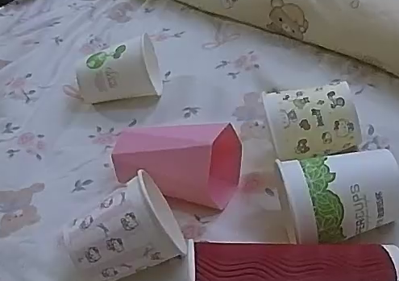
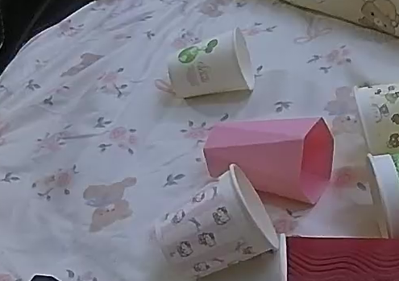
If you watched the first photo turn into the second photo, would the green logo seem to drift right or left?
Right.
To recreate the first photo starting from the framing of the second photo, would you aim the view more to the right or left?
Right.
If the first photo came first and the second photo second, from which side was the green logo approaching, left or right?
Left.
